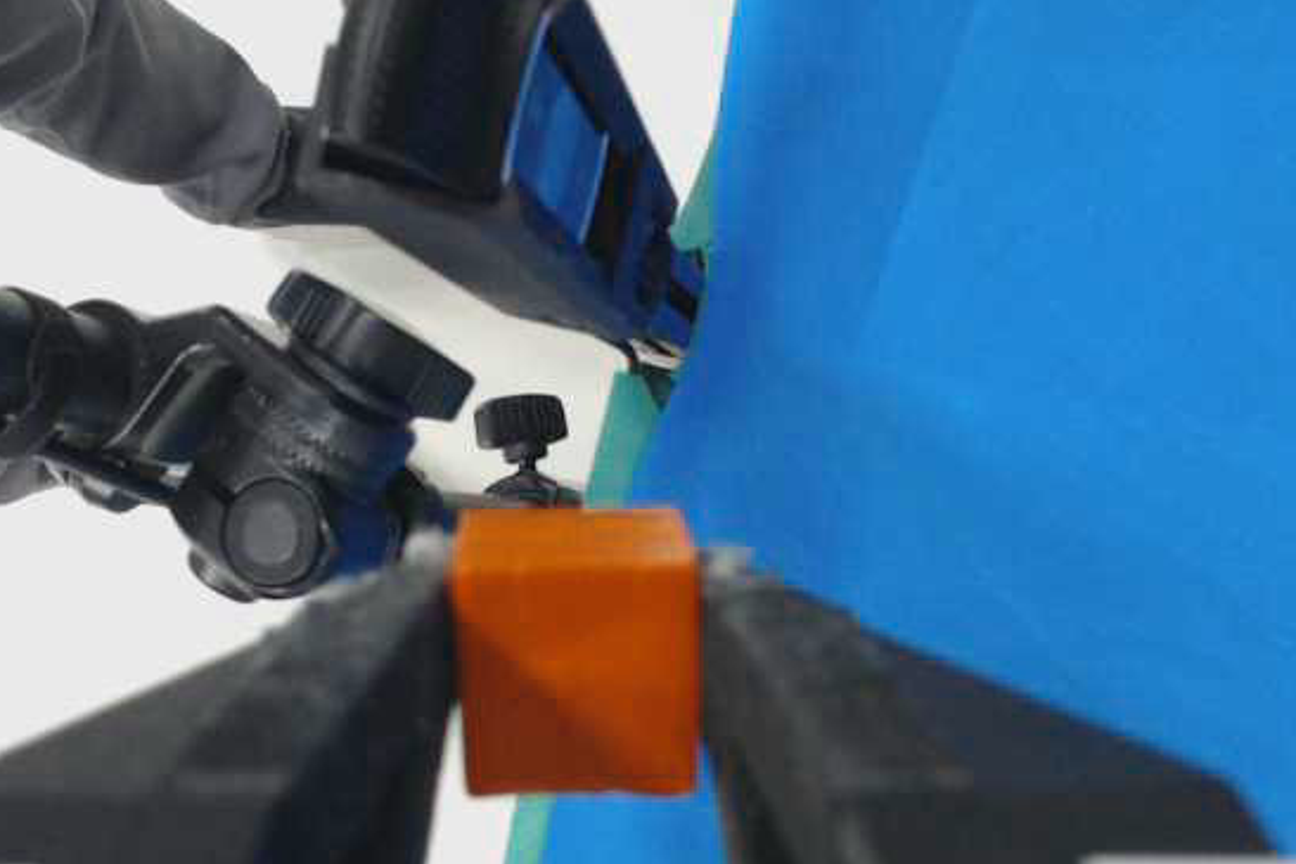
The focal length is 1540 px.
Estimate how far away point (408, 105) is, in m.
0.19
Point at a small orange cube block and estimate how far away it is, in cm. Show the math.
Location: (576, 604)
Edges: (575, 510), (575, 789)
Size in the image = 789 - 510 = 279 px
Actual size ~ 2.9 cm
Depth = focal length * actual size / size in the image = 1540 * 2.9 / 279 = 16.0 cm
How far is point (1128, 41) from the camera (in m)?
0.40
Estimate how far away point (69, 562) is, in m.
0.62
